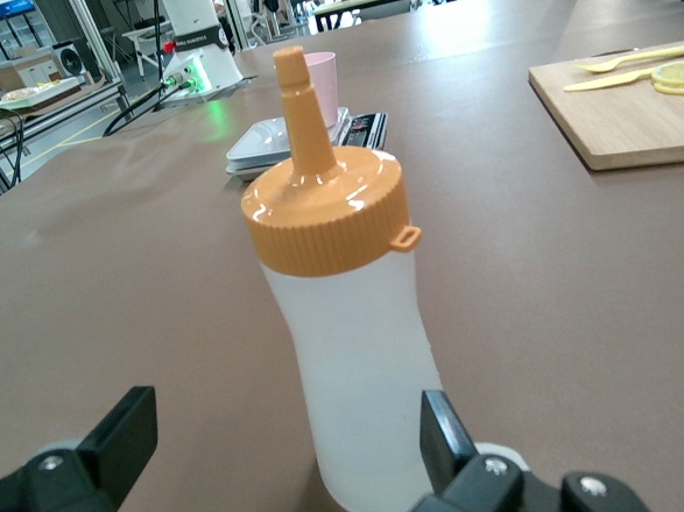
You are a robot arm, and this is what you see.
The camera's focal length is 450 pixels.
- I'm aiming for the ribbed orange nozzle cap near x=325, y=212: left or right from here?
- Right.
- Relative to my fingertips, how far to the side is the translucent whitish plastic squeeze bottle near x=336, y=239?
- 1.4 centimetres right.
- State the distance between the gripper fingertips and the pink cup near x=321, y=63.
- 44.5 centimetres.
